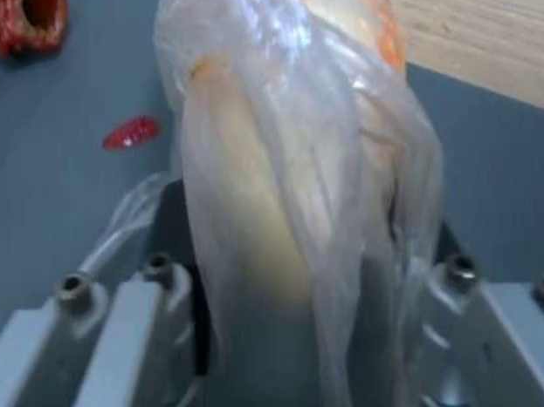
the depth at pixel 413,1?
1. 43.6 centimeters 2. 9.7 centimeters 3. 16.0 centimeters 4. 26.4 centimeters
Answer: 3.
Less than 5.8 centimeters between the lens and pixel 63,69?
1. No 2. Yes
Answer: 1.
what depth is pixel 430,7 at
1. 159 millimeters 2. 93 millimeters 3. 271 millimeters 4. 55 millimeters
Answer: 1.
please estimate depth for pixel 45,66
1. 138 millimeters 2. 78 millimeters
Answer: 1.
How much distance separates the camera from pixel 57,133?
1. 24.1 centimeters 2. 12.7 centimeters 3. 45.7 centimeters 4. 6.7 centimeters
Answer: 2.
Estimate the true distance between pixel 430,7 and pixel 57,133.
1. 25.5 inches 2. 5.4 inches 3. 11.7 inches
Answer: 2.
